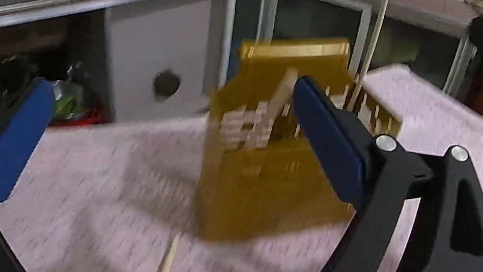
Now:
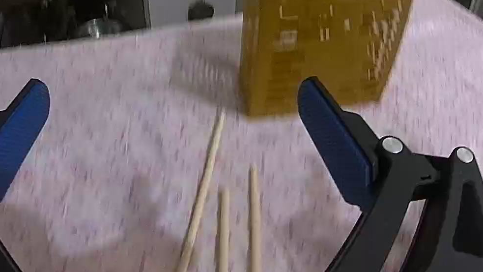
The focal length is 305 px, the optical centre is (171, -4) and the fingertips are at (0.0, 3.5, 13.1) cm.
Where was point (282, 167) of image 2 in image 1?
out of view
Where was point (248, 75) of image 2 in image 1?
[207, 193]
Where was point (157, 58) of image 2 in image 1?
[109, 166]
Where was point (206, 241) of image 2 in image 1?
out of view
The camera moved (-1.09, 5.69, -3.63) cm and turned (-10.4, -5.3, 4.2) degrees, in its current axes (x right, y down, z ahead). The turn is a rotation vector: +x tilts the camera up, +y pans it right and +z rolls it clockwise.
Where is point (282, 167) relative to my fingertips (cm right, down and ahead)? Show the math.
Match in image 1: out of view, so can't triangulate
Estimated depth ≈ 21.0 cm
Right of the camera ≈ 9.1 cm
Down from the camera ≈ 14.1 cm
From the fingertips = (right, down, depth) - fingertips = (9.1, 14.1, 21.0) - (0.0, 3.5, 13.1) = (9.1, 10.6, 7.9) cm
If I closed now, would that point be between the fingertips? no
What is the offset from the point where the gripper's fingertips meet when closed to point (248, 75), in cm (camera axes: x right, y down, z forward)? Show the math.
Match in image 1: (207, 193)
Lens distortion: too large to triangulate
Estimated depth ≈ 26.4 cm
Right of the camera ≈ 7.0 cm
Down from the camera ≈ 7.1 cm
From the fingertips = (right, down, depth) - fingertips = (7.0, 7.1, 26.4) - (0.0, 3.5, 13.1) = (7.0, 3.6, 13.3) cm
If I closed now, would that point be between the fingertips? no
